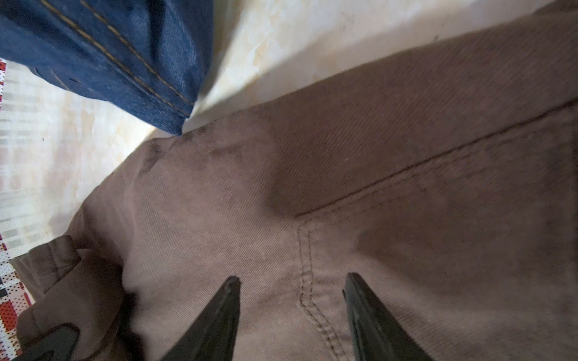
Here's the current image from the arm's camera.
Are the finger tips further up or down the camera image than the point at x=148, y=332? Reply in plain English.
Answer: The finger tips are further up in the camera image.
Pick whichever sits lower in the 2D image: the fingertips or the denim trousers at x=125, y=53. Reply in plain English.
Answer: The fingertips are lower in the 2D image.
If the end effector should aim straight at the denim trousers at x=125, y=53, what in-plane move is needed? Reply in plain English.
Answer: Correction is 6.6 cm left and 9.4 cm up.
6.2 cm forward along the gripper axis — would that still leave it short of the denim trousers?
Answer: no
